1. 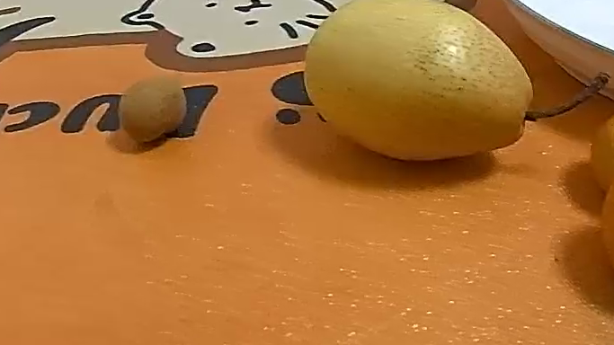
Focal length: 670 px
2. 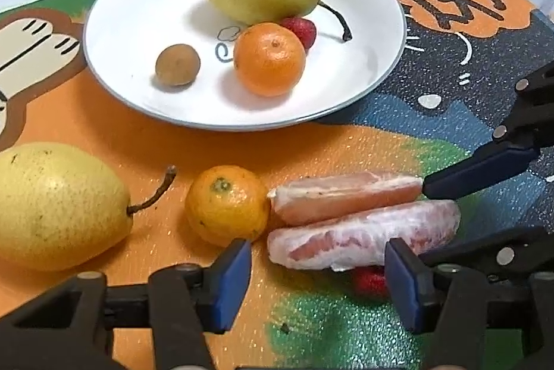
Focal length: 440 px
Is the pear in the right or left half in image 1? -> right
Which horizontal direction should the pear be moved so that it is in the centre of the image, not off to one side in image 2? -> right
